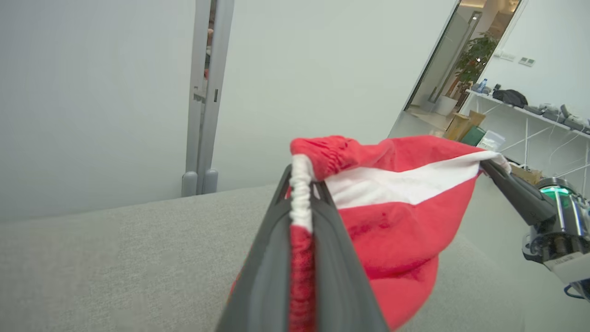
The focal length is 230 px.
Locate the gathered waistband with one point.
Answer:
[301, 193]

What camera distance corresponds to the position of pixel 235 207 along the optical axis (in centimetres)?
43.6

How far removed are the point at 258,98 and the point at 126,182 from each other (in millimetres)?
435

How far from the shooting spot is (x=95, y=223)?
32.9 centimetres

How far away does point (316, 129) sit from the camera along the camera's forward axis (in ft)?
2.97

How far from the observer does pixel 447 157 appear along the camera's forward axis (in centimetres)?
22.2

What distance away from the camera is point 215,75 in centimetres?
58.3

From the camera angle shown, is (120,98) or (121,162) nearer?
(120,98)

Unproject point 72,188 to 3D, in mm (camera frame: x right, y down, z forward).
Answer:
(-543, 72, 522)

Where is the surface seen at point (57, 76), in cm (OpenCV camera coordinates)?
(-46.3, -16.1, 40.9)

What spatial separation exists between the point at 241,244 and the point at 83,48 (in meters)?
0.48

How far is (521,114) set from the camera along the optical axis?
125.95 inches

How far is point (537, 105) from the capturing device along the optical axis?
3.09 meters

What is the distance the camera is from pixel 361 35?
781 mm

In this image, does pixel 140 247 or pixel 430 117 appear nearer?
pixel 140 247

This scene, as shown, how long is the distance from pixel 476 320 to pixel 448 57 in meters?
5.08

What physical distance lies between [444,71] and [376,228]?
17.222ft

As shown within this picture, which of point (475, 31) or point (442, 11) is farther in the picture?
point (475, 31)
